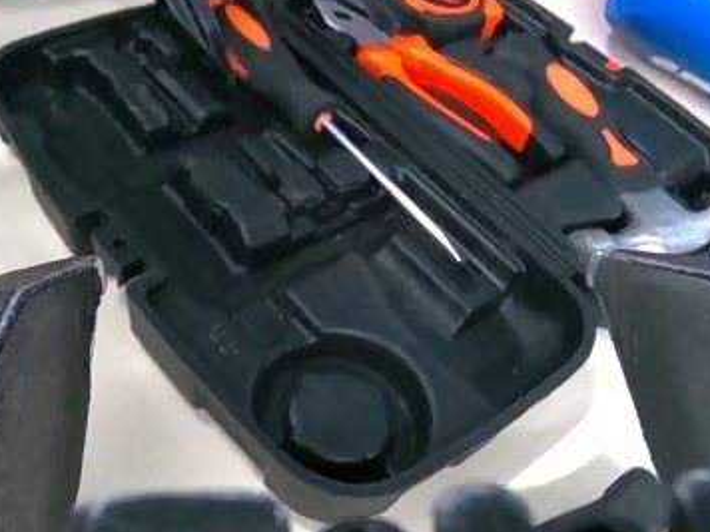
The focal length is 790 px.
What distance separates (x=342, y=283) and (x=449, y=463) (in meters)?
0.073

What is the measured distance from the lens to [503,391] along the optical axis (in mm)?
264

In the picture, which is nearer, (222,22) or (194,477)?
(194,477)

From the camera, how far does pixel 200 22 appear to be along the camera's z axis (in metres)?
0.322

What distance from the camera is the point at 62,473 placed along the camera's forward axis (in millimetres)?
78

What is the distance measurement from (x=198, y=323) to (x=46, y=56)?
14.1 cm

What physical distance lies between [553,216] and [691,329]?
0.788 ft

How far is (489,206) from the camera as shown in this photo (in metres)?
0.308

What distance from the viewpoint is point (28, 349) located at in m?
0.072

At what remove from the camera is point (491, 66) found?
374 mm

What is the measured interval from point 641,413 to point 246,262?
7.61 inches

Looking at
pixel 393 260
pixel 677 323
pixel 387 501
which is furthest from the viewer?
pixel 393 260

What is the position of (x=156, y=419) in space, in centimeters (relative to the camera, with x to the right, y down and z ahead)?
(-6.2, 4.8, 24.3)

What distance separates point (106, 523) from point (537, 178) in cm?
29.8

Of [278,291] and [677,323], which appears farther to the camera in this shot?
[278,291]

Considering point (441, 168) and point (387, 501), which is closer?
point (387, 501)

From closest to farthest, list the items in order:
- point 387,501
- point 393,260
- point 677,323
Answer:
point 677,323 → point 387,501 → point 393,260

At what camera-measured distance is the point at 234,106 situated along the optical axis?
0.326m

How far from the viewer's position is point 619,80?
381mm

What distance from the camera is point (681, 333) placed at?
0.276 ft

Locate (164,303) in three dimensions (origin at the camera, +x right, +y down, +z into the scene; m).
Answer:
(-0.062, 0.012, 0.254)

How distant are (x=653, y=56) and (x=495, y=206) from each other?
0.179 metres

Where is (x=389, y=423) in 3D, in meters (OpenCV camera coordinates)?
(0.011, 0.049, 0.248)
